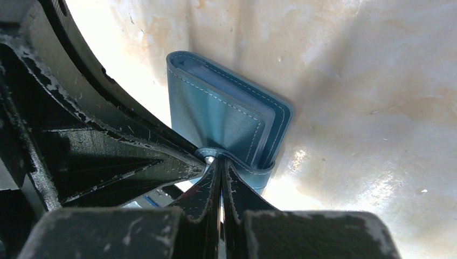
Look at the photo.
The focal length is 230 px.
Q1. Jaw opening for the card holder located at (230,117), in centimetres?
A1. Around 7.5 centimetres

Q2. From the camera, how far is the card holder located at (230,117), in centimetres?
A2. Around 12.2 centimetres

